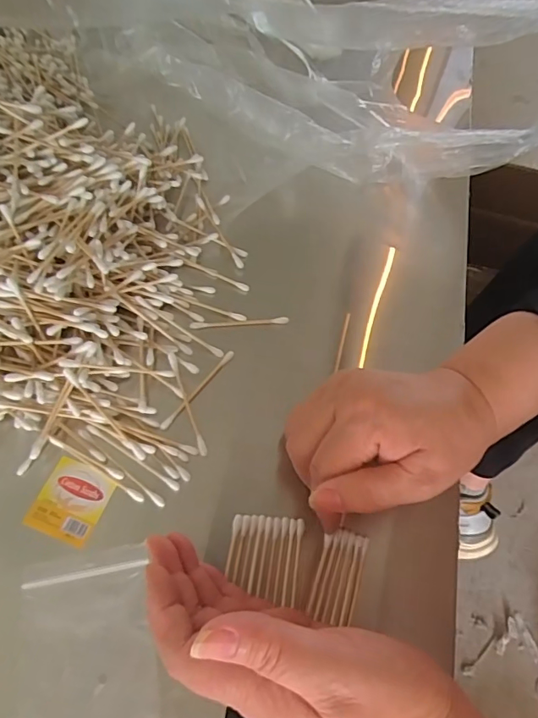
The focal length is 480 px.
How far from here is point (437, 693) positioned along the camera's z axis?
0.631ft

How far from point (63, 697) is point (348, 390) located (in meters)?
0.215

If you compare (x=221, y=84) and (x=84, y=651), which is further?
(x=221, y=84)

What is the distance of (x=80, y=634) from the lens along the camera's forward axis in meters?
0.256

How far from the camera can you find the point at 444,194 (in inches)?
17.08

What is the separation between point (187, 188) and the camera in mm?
403

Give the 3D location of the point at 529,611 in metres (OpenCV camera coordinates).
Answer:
(0.378, 0.366, 0.695)

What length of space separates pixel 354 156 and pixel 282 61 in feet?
0.475

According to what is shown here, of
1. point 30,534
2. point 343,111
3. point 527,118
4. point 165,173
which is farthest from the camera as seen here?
point 527,118

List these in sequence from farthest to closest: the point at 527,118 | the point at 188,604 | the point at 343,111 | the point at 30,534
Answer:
the point at 527,118
the point at 343,111
the point at 30,534
the point at 188,604

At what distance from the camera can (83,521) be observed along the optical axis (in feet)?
0.925

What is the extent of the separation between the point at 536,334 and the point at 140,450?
0.246 metres

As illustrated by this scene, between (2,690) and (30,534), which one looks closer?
(2,690)

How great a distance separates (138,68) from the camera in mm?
420

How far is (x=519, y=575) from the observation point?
712 mm

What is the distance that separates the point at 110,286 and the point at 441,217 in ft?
1.005

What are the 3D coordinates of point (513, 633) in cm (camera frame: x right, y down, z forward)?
(34.6, 39.0, 68.1)

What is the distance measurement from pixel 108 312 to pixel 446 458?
8.74 inches

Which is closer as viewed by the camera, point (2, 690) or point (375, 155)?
point (2, 690)

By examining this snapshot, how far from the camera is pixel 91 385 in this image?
30.1 cm

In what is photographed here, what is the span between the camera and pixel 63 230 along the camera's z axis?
31.5 centimetres

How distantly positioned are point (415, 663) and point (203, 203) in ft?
1.089

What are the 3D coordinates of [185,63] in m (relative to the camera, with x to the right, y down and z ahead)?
(-0.072, -0.253, 0.412)
